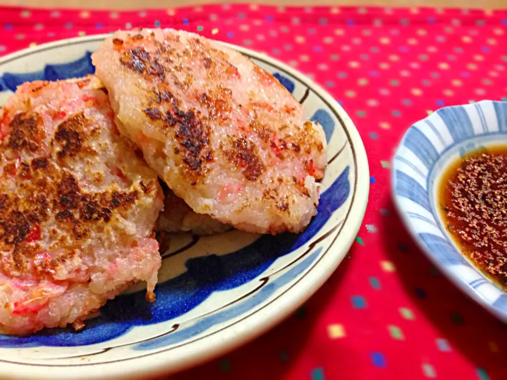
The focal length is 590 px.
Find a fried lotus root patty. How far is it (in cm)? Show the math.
Position in the image: (215, 129)
Opposite edges: (108, 38), (315, 212)
Size in the image = √((315 − 108)² + (212 − 38)²) = 270 px
Physical size ≈ 9.0 cm
Distance from the camera = focal length × physical size ÷ size in the image = 590 × 9.0 ÷ 270 = 19.7 cm
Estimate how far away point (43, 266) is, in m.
0.18
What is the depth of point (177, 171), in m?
0.18
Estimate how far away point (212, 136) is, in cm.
19.1
